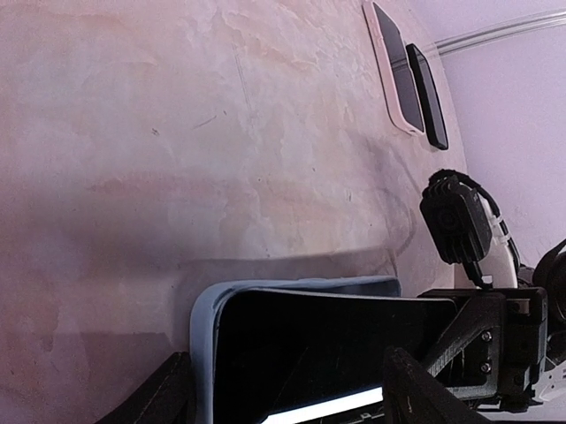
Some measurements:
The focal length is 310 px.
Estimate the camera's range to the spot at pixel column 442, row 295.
197 mm

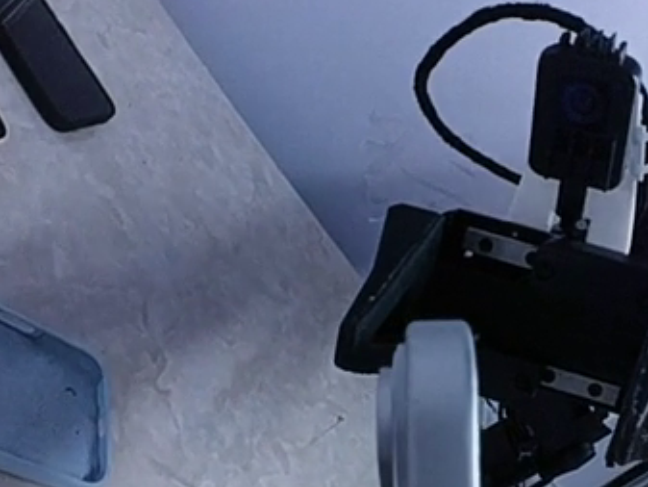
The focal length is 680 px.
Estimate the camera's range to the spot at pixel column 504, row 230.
256 mm

